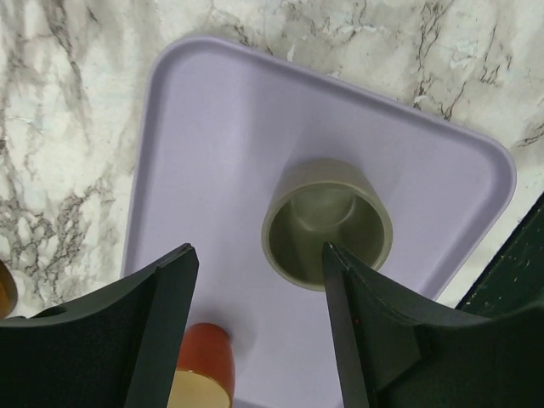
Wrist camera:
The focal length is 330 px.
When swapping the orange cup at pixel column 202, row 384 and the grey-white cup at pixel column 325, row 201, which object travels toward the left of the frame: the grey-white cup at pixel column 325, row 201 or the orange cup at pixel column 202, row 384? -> the grey-white cup
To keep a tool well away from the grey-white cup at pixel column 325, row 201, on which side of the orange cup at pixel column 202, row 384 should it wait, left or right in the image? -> left
